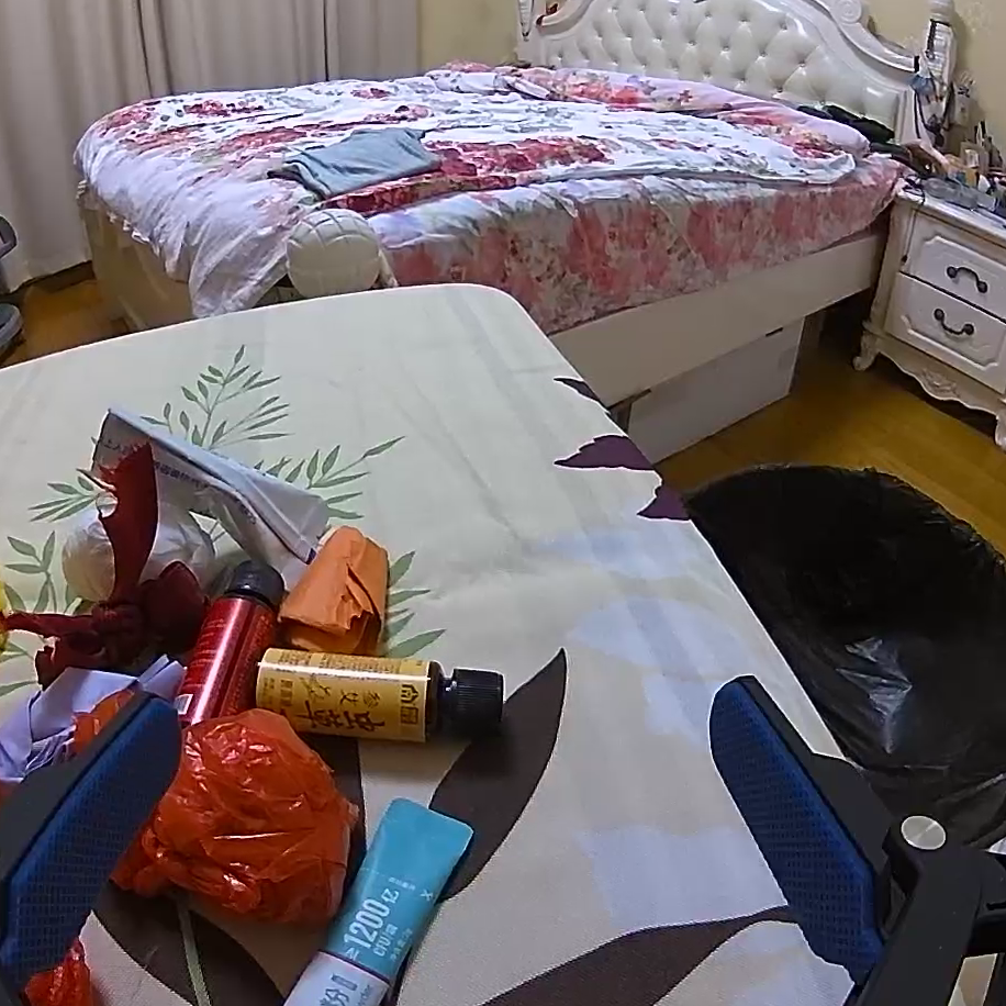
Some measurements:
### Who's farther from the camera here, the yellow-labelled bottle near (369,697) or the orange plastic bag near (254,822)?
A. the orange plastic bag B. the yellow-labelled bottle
B

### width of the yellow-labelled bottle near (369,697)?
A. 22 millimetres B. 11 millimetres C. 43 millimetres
A

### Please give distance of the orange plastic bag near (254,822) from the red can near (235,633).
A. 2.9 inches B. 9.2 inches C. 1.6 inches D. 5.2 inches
A

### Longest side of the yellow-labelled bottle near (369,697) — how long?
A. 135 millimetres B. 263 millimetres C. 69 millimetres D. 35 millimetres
C

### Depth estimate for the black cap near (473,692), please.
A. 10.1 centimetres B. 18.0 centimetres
B

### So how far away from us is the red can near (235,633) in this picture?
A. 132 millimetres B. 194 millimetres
B

